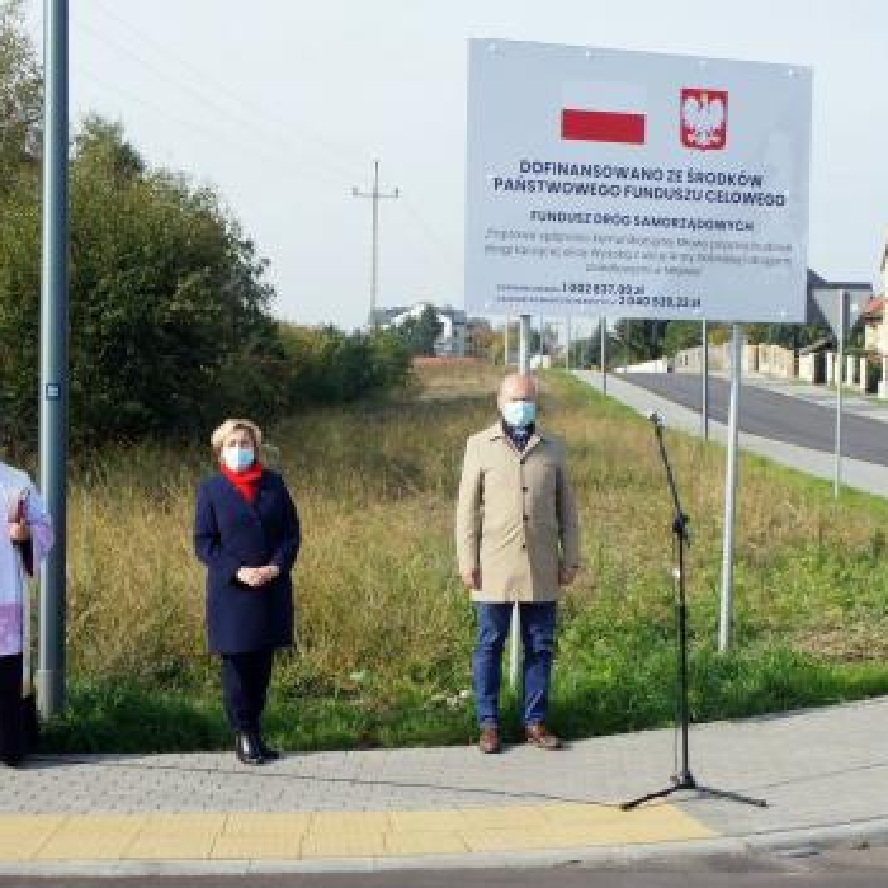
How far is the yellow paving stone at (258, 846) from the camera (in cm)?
625.8
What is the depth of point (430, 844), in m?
6.309
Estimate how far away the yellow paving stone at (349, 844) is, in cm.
627.3
